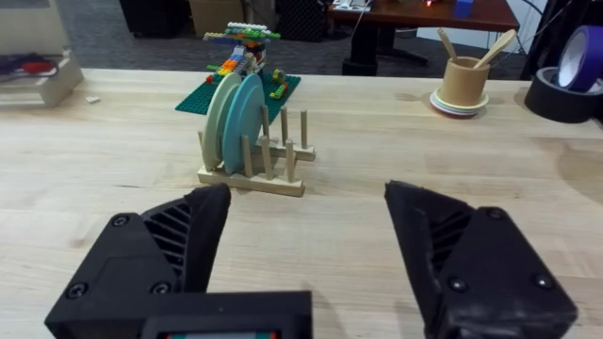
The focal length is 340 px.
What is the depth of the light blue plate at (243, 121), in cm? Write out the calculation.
Actual size ≈ 11.3 cm
Edges: (230, 172), (257, 74)
Apparent size = √((257 - 230)² + (172 - 74)²) = 102 px
Depth = focal length × actual size / apparent size = 340 × 11.3 / 102 = 37.7 cm
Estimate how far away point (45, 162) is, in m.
0.45
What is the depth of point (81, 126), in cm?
51.0
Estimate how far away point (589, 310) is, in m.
0.29
